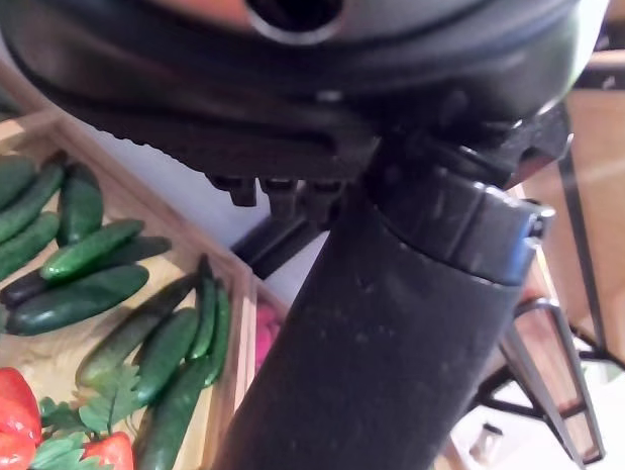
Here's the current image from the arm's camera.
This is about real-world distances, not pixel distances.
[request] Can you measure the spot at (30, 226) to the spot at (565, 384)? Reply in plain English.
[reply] Roughly 87.1 cm in a straight line.
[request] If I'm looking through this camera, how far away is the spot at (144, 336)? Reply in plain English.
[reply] It's roughly 39.2 cm from the lens.
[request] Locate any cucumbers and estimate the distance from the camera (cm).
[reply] (87, 253), 38.7 cm
